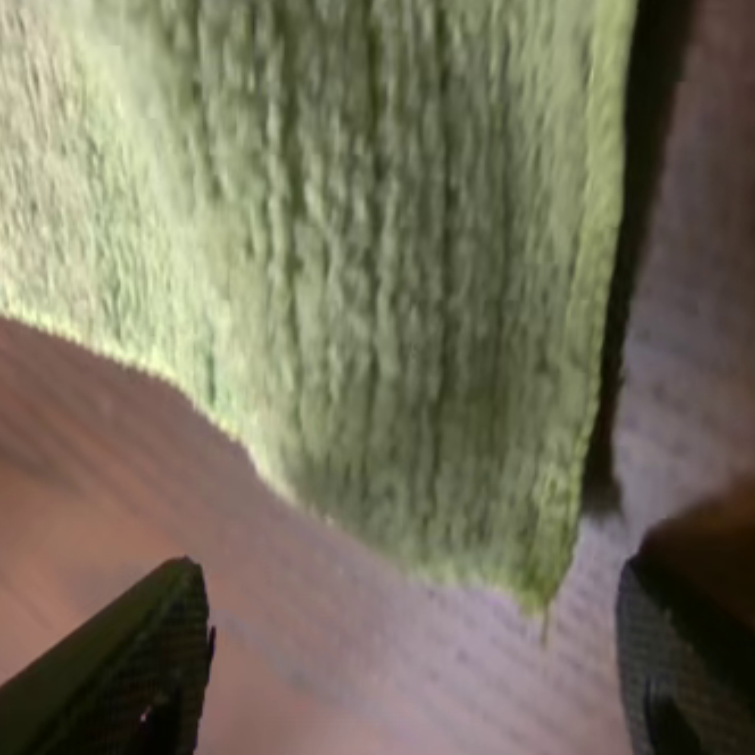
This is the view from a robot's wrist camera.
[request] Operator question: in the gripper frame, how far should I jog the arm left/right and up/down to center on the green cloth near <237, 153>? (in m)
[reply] The gripper should go 0.017 m to the left and 0.057 m up.
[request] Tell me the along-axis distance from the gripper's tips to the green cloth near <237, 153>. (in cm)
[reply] 0.7 cm.
